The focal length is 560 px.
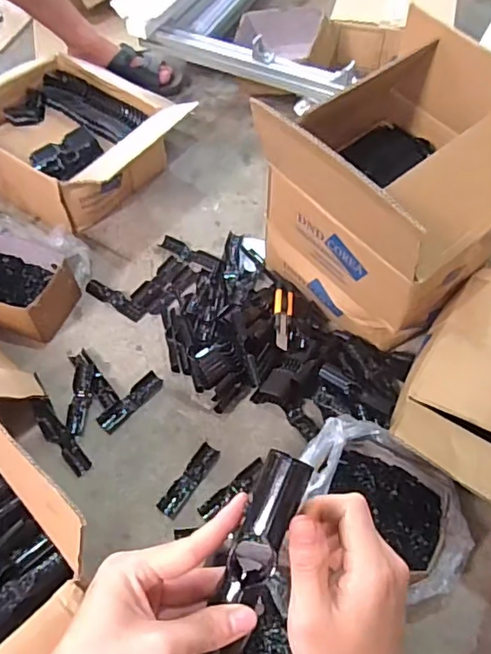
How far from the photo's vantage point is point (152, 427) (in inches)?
35.41

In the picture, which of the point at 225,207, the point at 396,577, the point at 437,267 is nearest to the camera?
the point at 396,577

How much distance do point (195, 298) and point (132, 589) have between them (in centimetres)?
76.5

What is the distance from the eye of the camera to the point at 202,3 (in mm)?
1399

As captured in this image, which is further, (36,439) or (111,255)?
(111,255)

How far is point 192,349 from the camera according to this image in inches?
37.67

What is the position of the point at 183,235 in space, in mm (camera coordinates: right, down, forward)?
(-127, -182, 1164)

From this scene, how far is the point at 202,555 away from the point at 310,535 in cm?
6.6

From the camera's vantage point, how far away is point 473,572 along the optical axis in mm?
782

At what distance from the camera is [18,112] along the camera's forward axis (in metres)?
1.251

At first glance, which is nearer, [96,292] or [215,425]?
[215,425]

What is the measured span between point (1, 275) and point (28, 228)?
0.504ft

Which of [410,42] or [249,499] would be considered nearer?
[249,499]

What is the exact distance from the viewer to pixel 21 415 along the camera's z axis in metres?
0.909

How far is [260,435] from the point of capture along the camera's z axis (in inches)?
35.37

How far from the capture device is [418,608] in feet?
2.436

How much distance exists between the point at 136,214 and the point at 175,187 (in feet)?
0.376

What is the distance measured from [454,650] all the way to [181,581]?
578mm

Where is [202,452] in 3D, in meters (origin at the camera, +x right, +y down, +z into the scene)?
(-0.069, 0.205, 0.881)

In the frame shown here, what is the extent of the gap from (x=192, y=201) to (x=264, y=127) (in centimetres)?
44.6

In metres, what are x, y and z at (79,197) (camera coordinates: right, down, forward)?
(-0.318, -0.242, 1.093)

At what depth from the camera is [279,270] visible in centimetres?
104.7

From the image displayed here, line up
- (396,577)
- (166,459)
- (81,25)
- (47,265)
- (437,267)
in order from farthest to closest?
(81,25), (47,265), (166,459), (437,267), (396,577)
